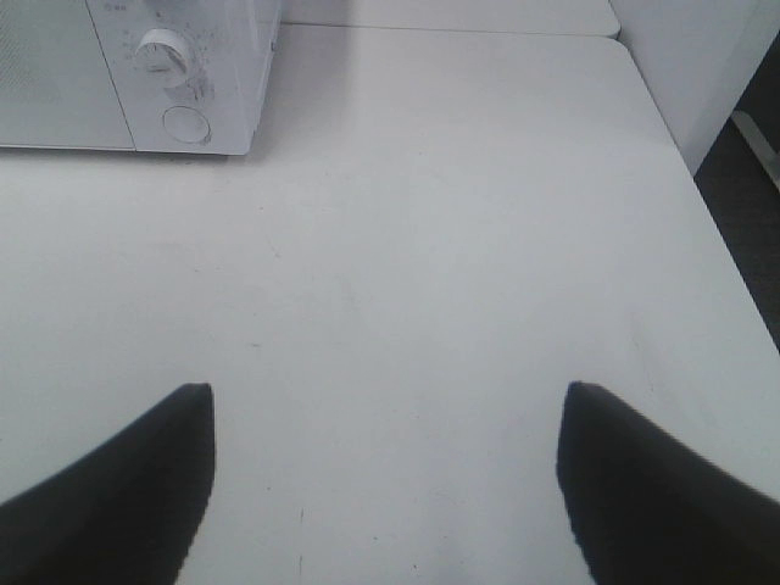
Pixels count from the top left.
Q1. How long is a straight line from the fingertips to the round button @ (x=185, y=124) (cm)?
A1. 42.7 centimeters

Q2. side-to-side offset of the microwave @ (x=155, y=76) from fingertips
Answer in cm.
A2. 15.9 centimeters left

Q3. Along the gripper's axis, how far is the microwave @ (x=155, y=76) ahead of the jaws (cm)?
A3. 35.8 centimeters

